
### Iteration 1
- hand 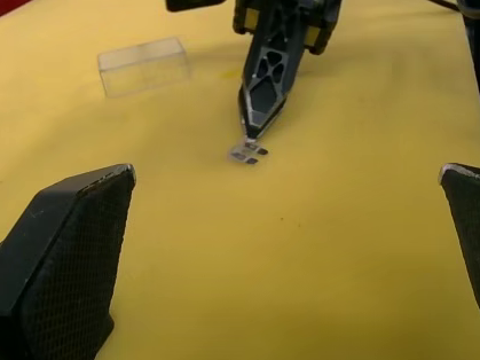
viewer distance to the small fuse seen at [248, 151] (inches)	9.8

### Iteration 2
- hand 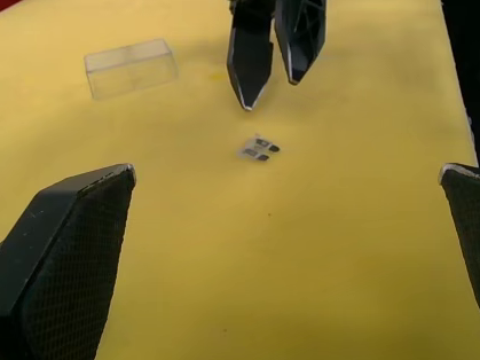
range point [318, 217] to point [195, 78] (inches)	7.0
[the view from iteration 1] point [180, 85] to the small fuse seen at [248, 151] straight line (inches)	4.3
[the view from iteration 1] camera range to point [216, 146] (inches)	10.1
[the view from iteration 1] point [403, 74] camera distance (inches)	11.9
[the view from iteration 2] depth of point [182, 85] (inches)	13.0
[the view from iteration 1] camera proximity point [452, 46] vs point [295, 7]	point [295, 7]
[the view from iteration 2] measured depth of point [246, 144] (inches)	10.0
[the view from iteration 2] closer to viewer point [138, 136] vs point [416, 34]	point [138, 136]
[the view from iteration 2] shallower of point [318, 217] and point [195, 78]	point [318, 217]
